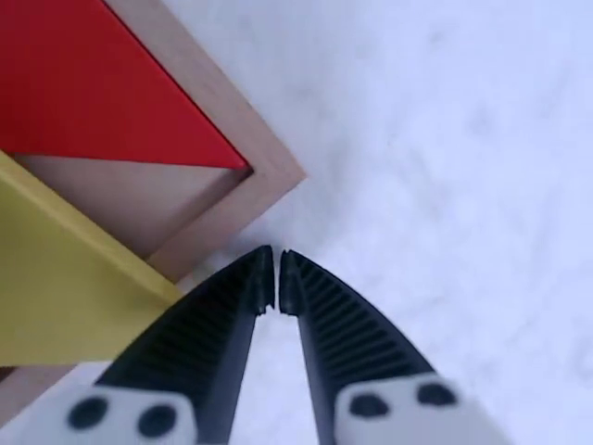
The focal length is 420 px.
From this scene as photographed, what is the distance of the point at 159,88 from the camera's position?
11.9cm

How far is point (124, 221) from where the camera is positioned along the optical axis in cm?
13.1

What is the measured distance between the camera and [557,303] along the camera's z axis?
14.8 centimetres

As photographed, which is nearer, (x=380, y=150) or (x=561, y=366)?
(x=380, y=150)

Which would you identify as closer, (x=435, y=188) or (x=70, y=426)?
(x=70, y=426)

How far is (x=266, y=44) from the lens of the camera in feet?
0.405

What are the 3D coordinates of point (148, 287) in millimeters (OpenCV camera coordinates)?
(-48, 20, 127)

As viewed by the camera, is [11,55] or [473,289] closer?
[11,55]

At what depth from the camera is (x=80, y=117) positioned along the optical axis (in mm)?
120

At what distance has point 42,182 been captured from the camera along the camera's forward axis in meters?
0.126

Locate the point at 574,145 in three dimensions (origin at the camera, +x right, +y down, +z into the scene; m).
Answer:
(0.087, -0.025, 0.137)

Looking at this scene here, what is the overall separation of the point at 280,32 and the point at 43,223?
8.7cm

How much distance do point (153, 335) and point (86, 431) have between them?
0.085 ft

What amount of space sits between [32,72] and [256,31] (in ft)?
0.206

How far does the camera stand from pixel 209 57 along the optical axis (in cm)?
12.3

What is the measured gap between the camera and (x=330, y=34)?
0.406 feet

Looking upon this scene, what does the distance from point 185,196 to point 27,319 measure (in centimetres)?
6.0

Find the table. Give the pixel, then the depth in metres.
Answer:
[444,138], 0.133 metres
